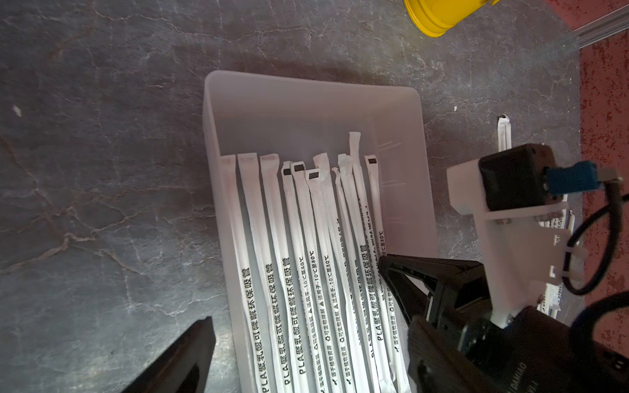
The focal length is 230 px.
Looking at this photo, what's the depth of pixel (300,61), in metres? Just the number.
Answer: 0.22
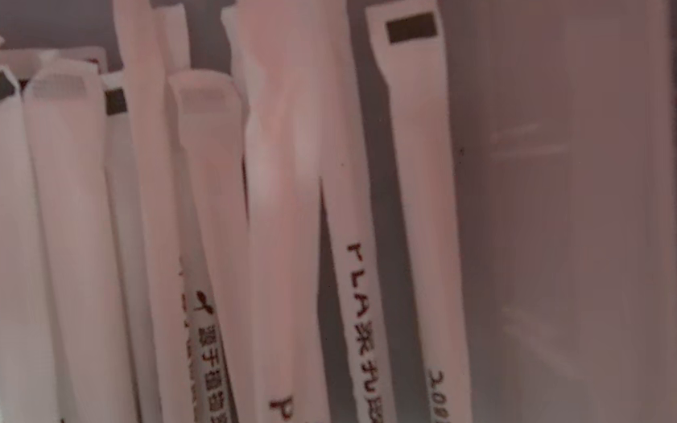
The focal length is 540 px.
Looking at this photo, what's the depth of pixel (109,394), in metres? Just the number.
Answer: 0.11
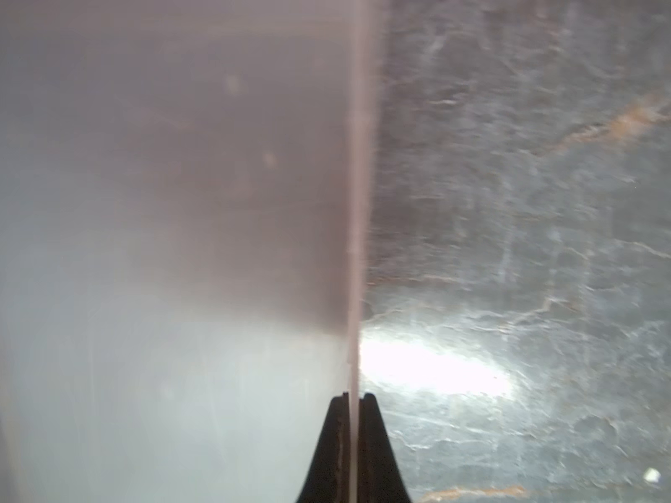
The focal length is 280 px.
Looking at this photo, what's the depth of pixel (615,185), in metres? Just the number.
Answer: 0.11
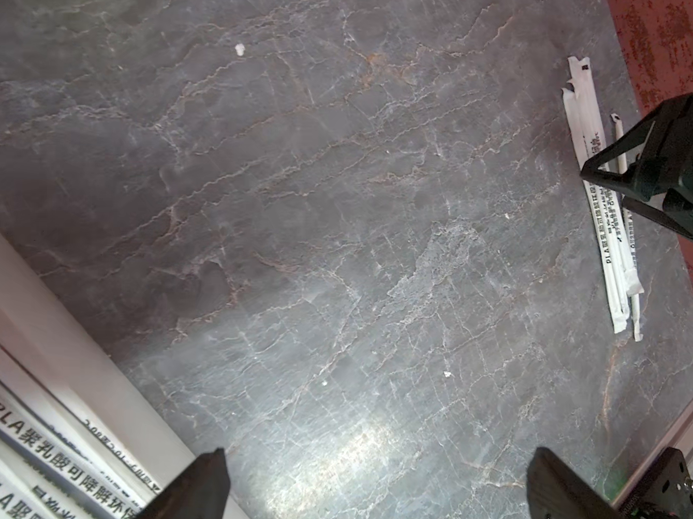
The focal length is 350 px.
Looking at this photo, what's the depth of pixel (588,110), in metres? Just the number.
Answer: 0.36
